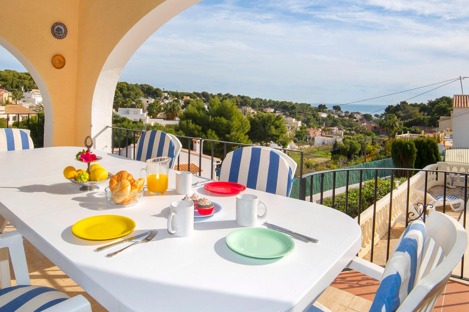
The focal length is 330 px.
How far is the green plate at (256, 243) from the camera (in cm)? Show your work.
Edges: (225, 242), (294, 242)
Physical span ~ 18.6 cm
Span in pixels = 294 - 225 = 69 px
Depth = focal length * physical span / span in pixels = 330 * 18.6 / 69 = 89.0 cm
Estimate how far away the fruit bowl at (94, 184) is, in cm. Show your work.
Edges: (71, 182), (112, 174)
Physical span ~ 17.0 cm
Span in pixels = sqrt((112 - 71)**2 + (182 - 174)**2) = 42 px
Depth = focal length * physical span / span in pixels = 330 * 17.0 / 42 = 133.6 cm
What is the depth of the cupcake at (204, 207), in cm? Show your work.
Edges: (195, 206), (214, 206)
Physical span ~ 6.2 cm
Span in pixels = 214 - 195 = 19 px
Depth = focal length * physical span / span in pixels = 330 * 6.2 / 19 = 107.7 cm
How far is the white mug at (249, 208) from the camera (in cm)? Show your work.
Edges: (251, 194), (251, 226)
Physical span ~ 10.2 cm
Span in pixels = 226 - 194 = 32 px
Depth = focal length * physical span / span in pixels = 330 * 10.2 / 32 = 105.2 cm
